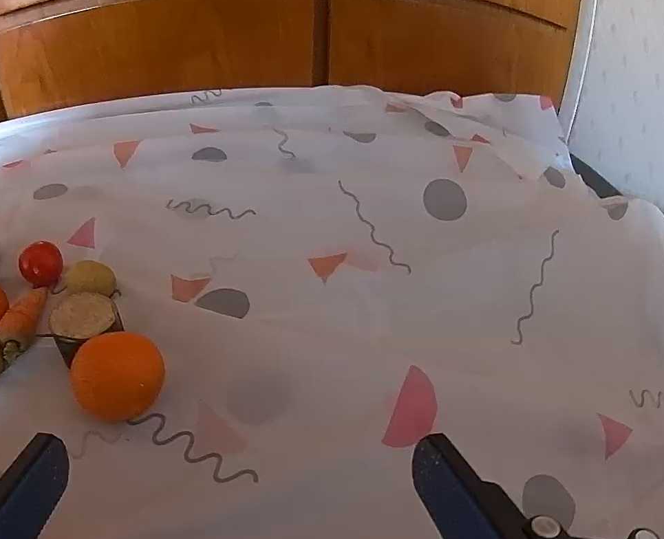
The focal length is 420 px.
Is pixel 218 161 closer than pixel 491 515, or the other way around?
pixel 491 515

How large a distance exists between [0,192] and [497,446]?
1.345 ft

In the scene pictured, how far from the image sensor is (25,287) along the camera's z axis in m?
0.213

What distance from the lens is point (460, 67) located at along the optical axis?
0.487 metres

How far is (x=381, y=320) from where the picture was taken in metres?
0.222

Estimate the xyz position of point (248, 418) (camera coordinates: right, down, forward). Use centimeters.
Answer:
(-3.4, 6.3, 16.9)

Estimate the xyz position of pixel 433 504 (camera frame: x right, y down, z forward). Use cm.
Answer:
(2.9, 5.7, 9.3)

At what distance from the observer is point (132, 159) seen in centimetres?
31.8

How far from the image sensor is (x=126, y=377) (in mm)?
145

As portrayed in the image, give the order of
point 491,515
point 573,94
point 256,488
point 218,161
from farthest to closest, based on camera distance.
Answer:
point 573,94 > point 218,161 > point 256,488 > point 491,515

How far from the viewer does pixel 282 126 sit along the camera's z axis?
1.343ft

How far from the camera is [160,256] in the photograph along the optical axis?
9.74 inches

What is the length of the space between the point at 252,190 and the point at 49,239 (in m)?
0.155

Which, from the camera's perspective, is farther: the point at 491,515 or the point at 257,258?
the point at 257,258

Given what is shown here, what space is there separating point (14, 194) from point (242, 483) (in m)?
0.311

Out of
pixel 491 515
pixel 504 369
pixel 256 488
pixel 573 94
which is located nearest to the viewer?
pixel 491 515

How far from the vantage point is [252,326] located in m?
0.208

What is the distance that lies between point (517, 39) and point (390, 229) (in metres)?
0.413

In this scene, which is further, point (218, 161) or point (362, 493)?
point (218, 161)

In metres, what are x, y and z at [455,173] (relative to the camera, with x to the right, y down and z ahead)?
(0.113, -0.087, 0.366)

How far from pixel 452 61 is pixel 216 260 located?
418 millimetres

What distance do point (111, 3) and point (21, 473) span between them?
46.0 centimetres

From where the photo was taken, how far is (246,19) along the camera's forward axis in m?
0.398
